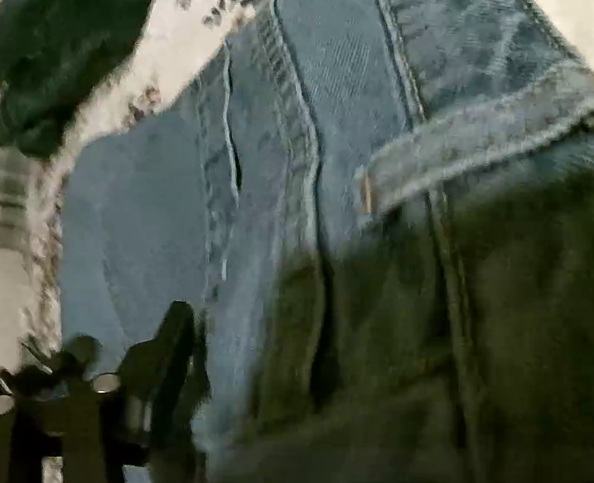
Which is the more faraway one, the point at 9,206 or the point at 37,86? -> the point at 9,206
